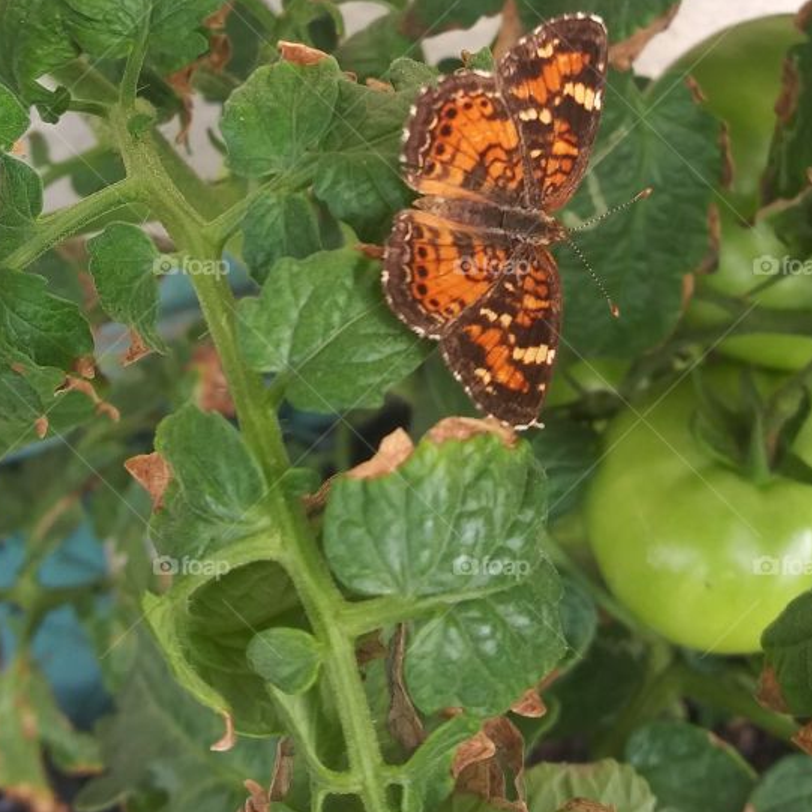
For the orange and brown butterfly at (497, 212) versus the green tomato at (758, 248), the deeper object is the green tomato.
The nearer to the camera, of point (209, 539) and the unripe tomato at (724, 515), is point (209, 539).
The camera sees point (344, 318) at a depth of 20.1 centimeters.
